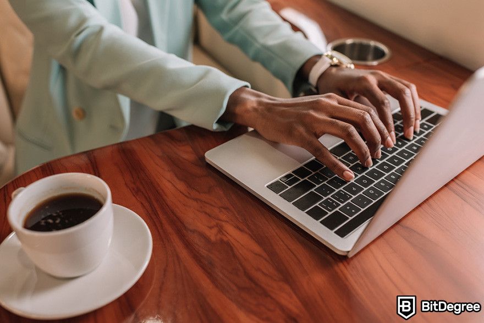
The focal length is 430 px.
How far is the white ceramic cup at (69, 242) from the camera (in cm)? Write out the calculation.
Endpoints: (7, 219), (114, 219)
Actual size ≈ 11.5 cm
Size in pixels = 114 − 7 = 107 px
Distance = focal length × actual size / size in pixels = 430 × 11.5 / 107 = 46.2 cm
